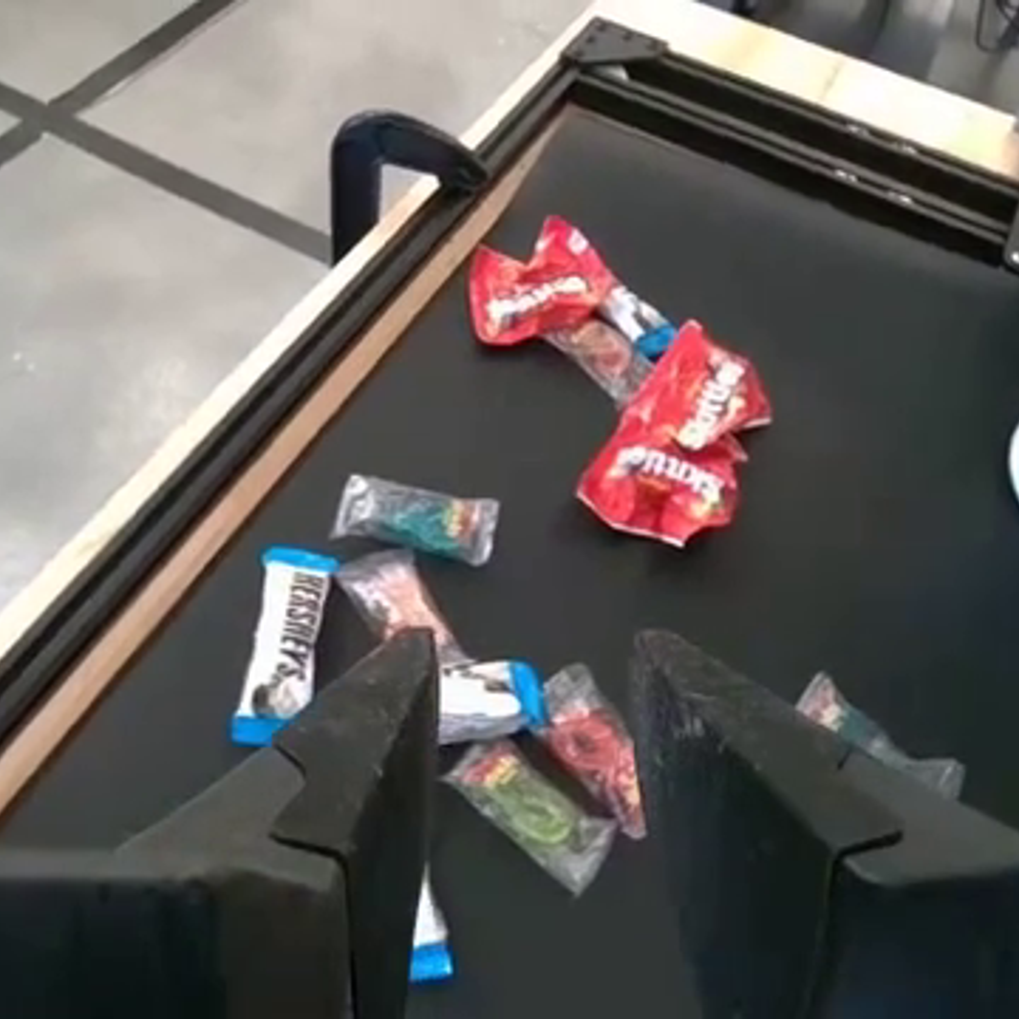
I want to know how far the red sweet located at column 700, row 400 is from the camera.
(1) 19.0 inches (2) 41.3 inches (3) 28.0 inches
1
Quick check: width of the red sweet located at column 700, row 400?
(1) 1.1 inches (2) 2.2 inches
2
